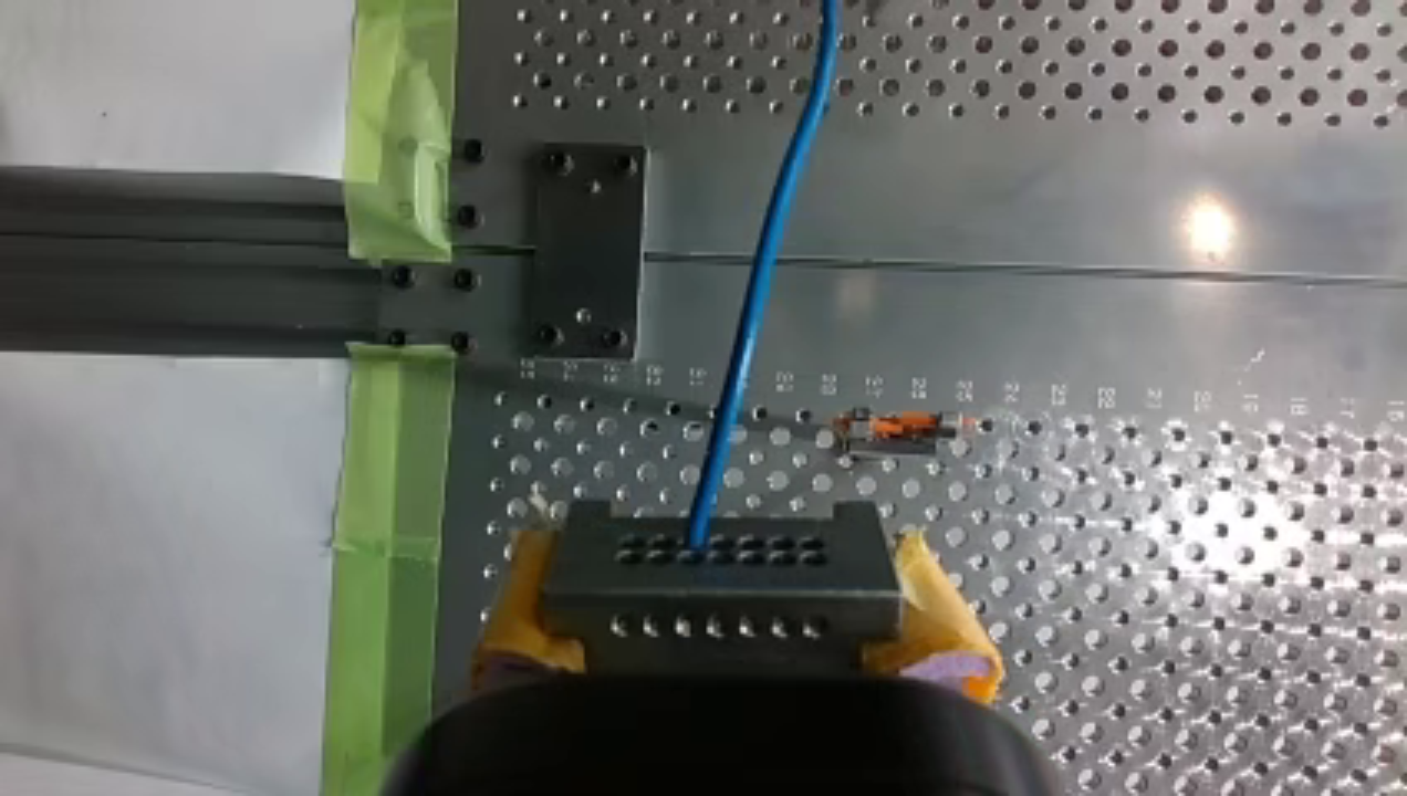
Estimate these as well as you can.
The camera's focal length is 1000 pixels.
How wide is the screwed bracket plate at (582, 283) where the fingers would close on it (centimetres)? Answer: ~5.0 cm
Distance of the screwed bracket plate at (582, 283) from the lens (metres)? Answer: ~0.458 m
